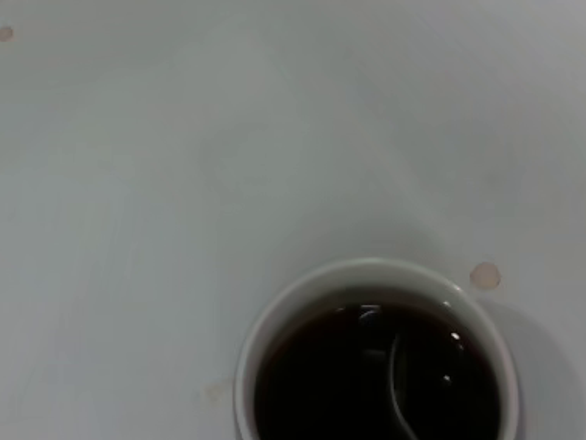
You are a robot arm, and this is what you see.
Find the cup. Give the pixel, then the depth in mm. column 250, row 381, 292 millimeters
Range to the spot at column 61, row 58? Measure in mm. 434 millimeters
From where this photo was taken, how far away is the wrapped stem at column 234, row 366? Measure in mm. not in view
